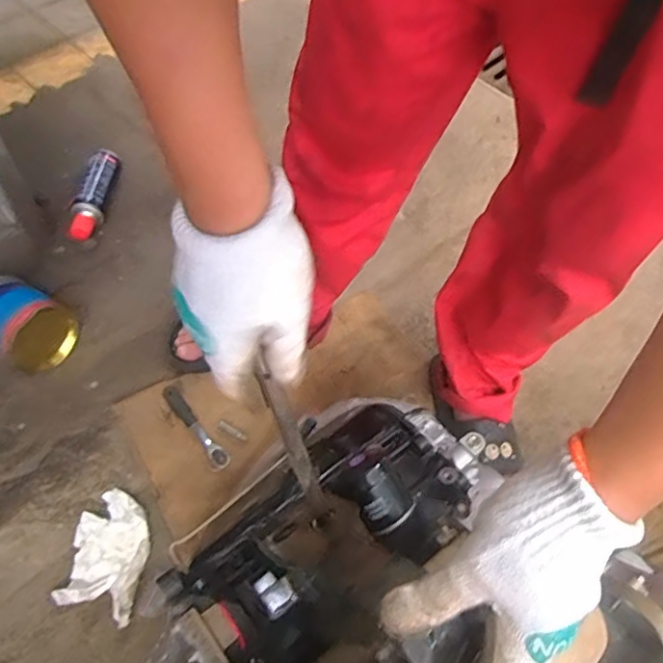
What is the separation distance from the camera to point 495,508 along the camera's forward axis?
0.316 metres

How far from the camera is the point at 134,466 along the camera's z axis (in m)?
0.882

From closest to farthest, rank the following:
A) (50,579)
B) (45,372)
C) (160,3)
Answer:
(160,3) < (50,579) < (45,372)

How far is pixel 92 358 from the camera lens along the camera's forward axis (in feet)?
3.185

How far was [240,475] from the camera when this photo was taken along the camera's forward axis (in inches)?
34.86

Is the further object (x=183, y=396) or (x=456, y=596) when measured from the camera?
(x=183, y=396)

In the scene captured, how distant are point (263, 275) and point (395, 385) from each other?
0.689 m

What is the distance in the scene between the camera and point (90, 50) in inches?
55.78

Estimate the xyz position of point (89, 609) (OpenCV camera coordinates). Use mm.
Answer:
(-330, 379, 804)

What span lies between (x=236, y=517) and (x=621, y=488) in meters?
0.584

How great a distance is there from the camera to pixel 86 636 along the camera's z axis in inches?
31.02

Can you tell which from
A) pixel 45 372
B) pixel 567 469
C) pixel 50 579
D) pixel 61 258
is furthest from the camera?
pixel 61 258

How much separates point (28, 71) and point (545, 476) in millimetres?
1463

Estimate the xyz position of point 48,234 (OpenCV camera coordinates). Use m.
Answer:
(-0.483, -0.166, 1.010)

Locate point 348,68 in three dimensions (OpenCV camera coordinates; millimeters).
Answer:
(16, -253, 568)

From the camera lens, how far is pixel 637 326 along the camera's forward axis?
3.629 feet

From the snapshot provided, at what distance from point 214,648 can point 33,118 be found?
1.176m

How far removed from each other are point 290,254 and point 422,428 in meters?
0.447

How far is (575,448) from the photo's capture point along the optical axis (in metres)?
0.304

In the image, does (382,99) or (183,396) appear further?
(183,396)

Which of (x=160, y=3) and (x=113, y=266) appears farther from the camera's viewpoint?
(x=113, y=266)

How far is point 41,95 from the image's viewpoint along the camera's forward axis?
1.317 m

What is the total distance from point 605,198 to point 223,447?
0.626 metres
